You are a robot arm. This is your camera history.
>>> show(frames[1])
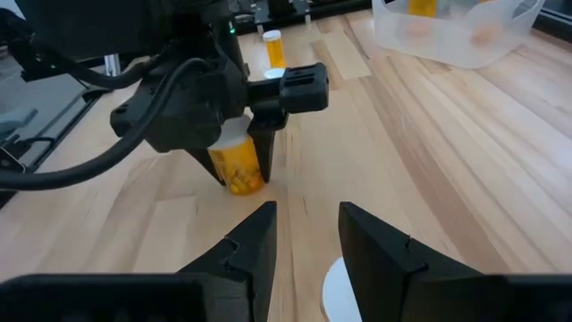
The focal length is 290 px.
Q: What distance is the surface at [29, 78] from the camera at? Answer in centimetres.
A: about 68.1 centimetres
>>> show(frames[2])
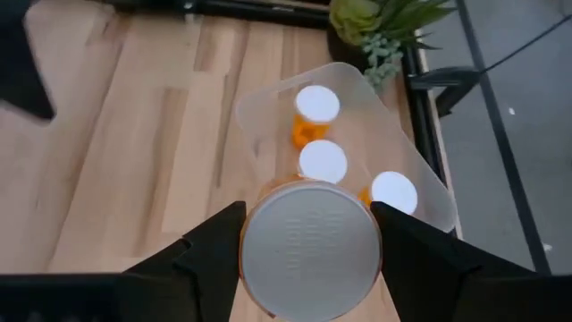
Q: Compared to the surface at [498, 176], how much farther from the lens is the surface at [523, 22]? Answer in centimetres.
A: about 60.0 centimetres
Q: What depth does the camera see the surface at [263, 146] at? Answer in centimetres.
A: about 34.5 centimetres
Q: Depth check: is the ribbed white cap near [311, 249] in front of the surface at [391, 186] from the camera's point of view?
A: yes
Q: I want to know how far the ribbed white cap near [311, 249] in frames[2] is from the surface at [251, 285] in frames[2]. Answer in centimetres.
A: about 2.2 centimetres
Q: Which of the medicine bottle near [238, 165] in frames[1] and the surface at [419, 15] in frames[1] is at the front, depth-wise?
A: the medicine bottle near [238, 165] in frames[1]
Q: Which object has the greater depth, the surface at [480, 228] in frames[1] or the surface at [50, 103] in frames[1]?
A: the surface at [50, 103] in frames[1]
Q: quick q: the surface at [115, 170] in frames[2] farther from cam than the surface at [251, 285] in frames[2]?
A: yes
